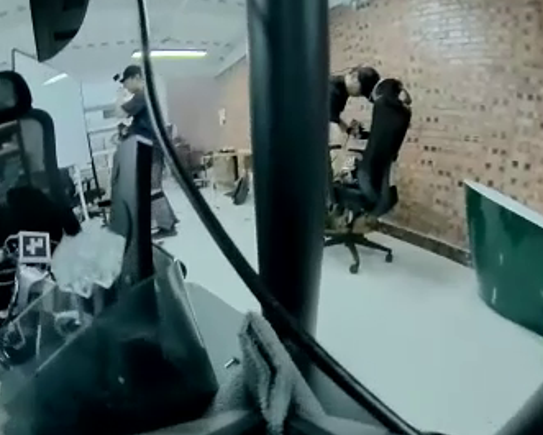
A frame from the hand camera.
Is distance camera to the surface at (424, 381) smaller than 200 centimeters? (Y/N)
Y
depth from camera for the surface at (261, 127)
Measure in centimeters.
Estimated at 15.1 centimeters.
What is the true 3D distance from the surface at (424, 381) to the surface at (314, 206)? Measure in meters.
It comes to 1.026 meters.
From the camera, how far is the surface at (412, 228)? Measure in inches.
85.3 inches.
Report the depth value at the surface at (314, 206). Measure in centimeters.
The camera is 15.7 centimeters from the surface at (314, 206).
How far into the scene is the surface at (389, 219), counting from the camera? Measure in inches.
The surface at (389, 219) sits about 93.4 inches away.
